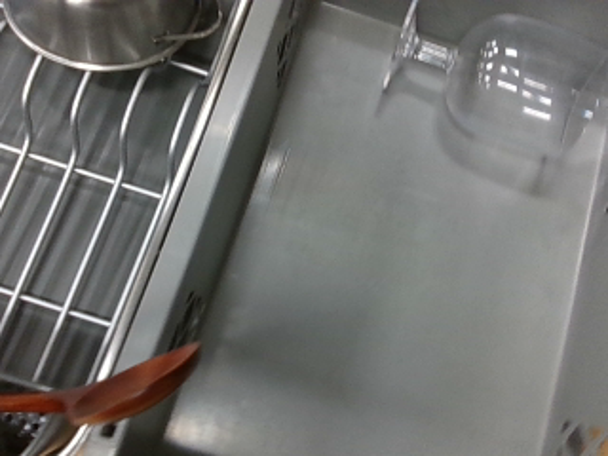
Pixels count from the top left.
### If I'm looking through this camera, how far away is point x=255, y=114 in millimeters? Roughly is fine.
approx. 351 mm

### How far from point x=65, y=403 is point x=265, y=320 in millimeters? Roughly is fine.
approx. 188 mm

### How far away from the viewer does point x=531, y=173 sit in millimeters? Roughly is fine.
approx. 450 mm

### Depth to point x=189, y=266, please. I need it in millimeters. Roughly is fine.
approx. 299 mm

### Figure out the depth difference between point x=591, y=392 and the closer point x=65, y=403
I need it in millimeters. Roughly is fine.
approx. 154 mm

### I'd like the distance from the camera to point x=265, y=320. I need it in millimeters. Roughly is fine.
approx. 404 mm

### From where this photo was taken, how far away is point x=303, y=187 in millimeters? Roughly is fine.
approx. 427 mm

